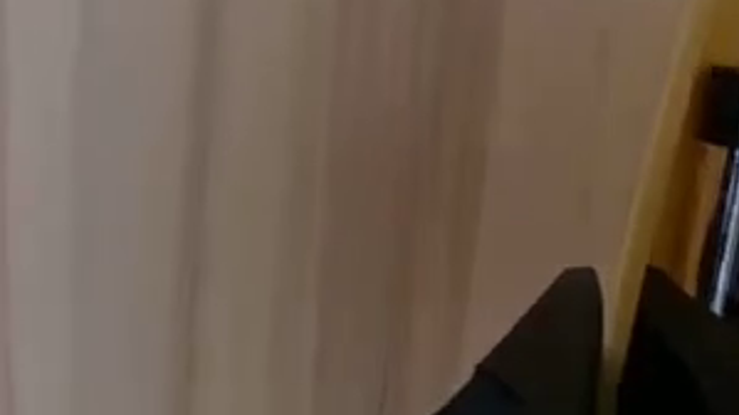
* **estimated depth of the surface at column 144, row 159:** 146 mm
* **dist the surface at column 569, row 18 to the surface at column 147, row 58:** 70 mm
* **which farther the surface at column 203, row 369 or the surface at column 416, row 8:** the surface at column 203, row 369
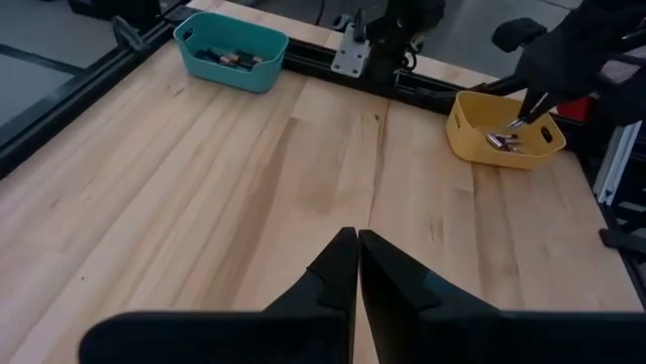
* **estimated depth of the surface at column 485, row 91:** 517 mm
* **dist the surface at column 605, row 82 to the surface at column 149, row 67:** 600 mm
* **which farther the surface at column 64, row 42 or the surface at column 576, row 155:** the surface at column 64, row 42
